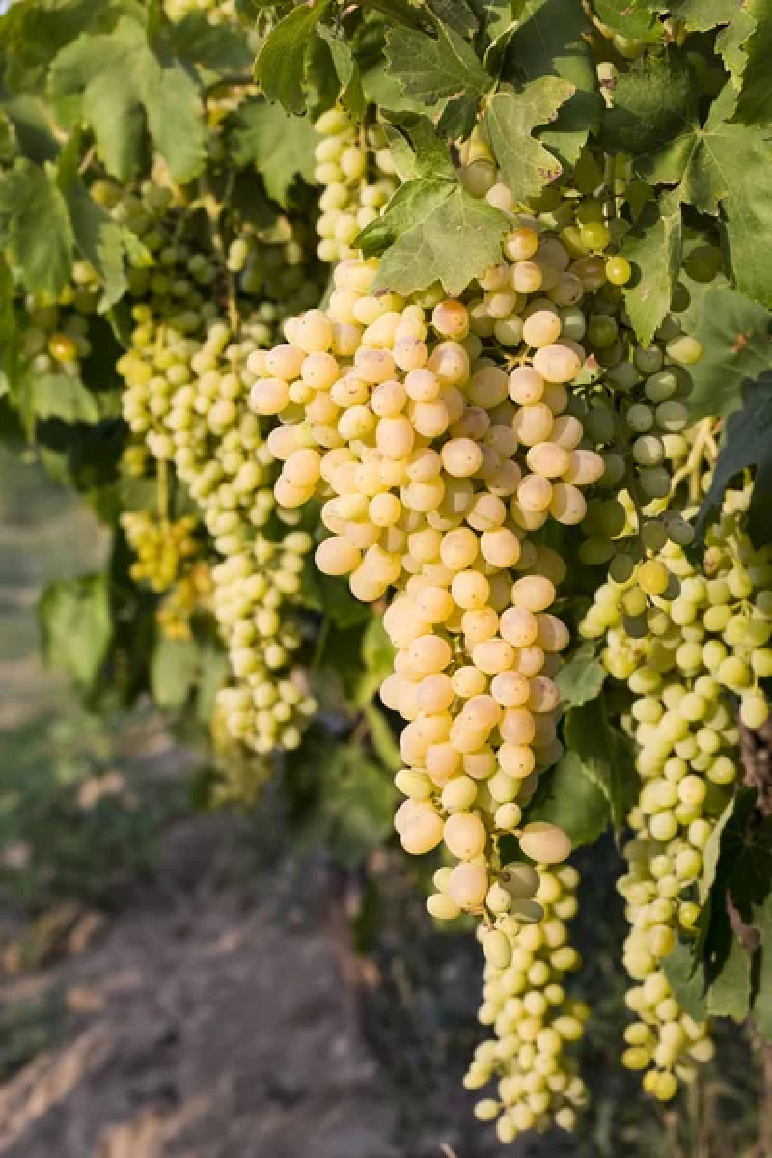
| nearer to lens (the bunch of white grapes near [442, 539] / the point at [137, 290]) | the bunch of white grapes near [442, 539] |
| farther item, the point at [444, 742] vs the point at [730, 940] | the point at [730, 940] |
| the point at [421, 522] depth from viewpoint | 0.827 meters |
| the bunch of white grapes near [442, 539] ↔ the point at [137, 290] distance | 0.401 meters |
